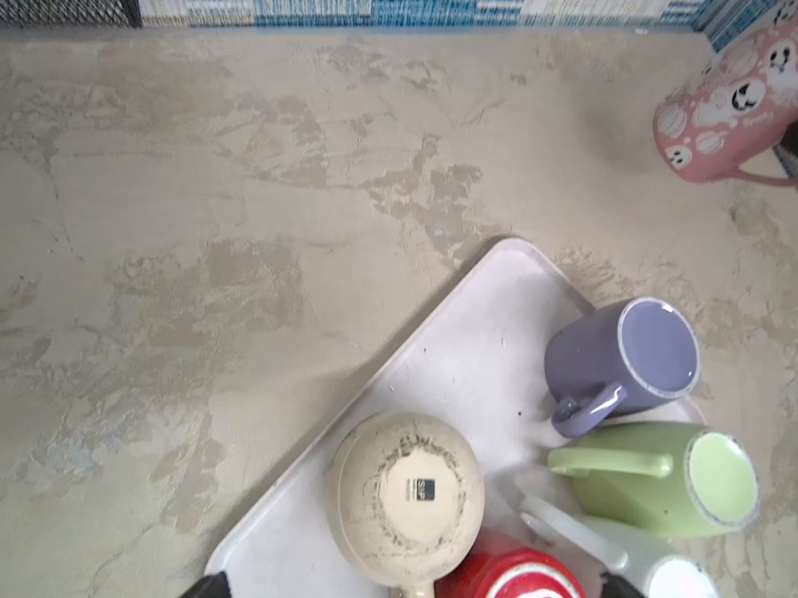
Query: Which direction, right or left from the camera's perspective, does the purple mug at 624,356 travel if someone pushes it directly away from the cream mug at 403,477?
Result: right
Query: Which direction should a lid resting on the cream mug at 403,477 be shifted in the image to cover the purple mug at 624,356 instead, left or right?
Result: right
